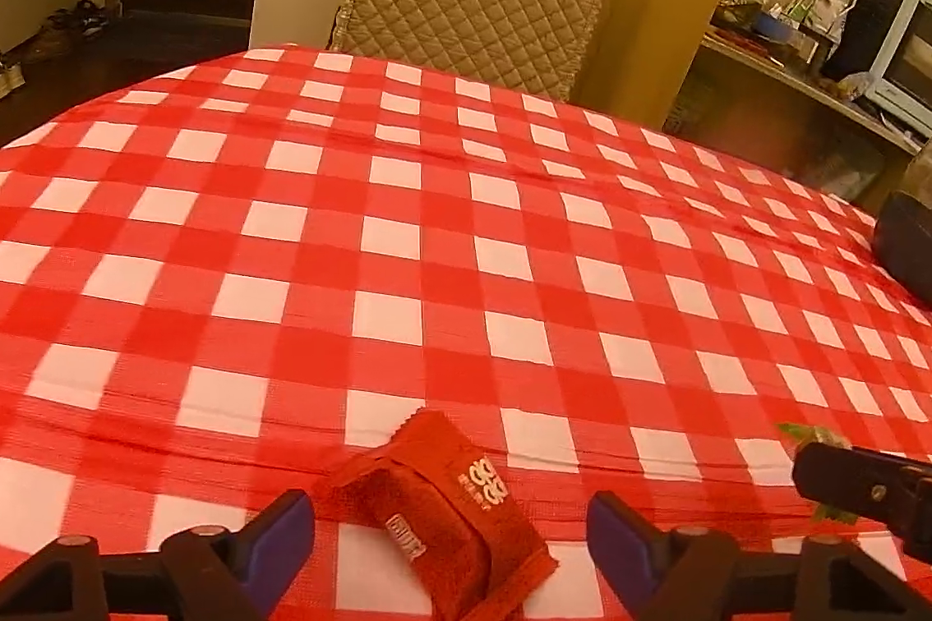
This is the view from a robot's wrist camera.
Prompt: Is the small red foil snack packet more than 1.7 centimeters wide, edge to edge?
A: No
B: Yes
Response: B: Yes

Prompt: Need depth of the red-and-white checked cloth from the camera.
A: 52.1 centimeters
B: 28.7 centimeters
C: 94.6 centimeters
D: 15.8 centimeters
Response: B: 28.7 centimeters

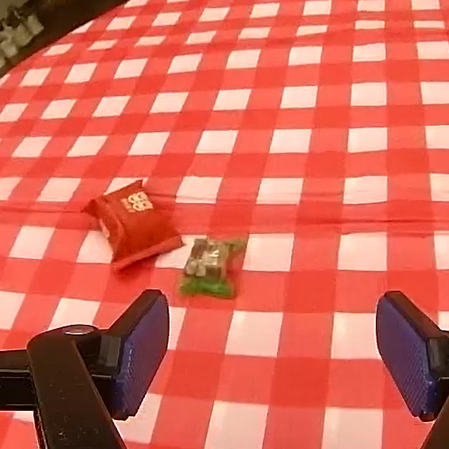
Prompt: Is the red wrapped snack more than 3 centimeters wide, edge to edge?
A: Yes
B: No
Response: A: Yes

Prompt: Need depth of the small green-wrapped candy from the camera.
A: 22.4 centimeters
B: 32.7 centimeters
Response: B: 32.7 centimeters

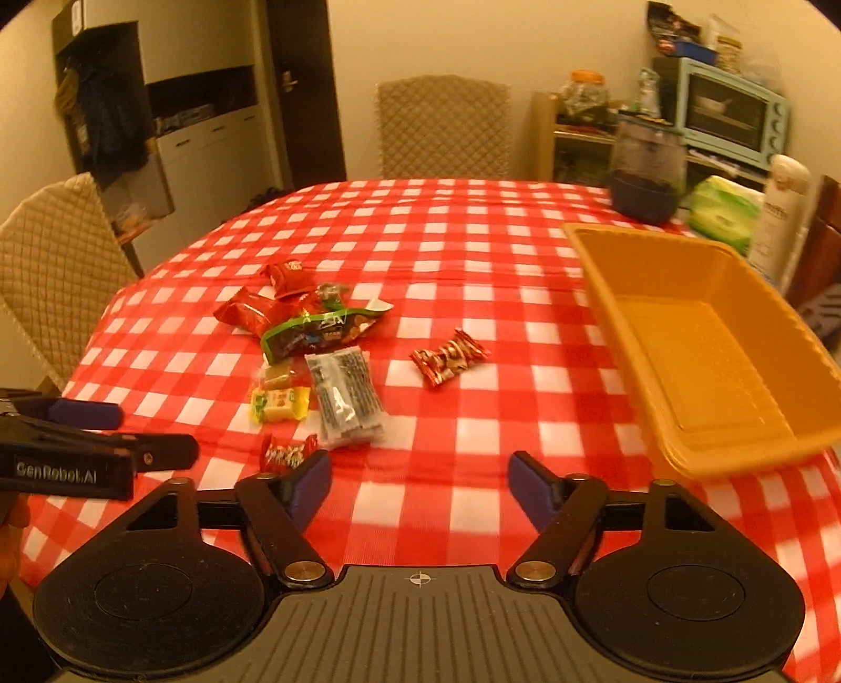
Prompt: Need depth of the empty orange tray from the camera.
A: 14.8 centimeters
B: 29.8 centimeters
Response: B: 29.8 centimeters

